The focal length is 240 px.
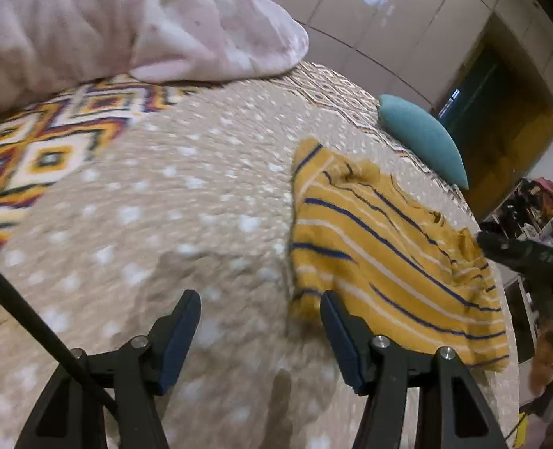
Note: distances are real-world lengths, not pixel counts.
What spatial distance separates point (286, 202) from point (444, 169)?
754 millimetres

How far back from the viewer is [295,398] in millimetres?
118

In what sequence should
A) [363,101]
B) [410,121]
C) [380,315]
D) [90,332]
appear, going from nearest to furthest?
[90,332] < [380,315] < [410,121] < [363,101]

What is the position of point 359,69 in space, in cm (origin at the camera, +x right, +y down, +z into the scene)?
(73.7, -132.9, 165.9)

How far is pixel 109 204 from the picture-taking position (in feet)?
0.474

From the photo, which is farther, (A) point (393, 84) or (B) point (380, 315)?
(A) point (393, 84)

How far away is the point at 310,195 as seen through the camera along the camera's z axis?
0.200 m

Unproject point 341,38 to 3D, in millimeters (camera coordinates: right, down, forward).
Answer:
(575, -1560, 1498)

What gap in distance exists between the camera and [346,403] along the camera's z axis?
0.414 feet

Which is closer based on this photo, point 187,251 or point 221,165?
point 187,251

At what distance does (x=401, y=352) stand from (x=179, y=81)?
0.449 meters

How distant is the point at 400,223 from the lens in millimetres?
235

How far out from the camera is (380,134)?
0.633 metres

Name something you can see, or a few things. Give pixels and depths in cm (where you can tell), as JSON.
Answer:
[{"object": "pink blanket", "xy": [116, 29]}, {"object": "teal pillow", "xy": [420, 138], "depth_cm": 65.6}, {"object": "cable", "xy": [11, 301]}, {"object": "beige dotted quilt", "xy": [171, 212], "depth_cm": 16.5}]

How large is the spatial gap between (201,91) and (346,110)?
0.477 metres

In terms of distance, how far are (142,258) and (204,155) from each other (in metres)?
0.126

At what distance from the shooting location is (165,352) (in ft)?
0.213

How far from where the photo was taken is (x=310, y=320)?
16.0cm
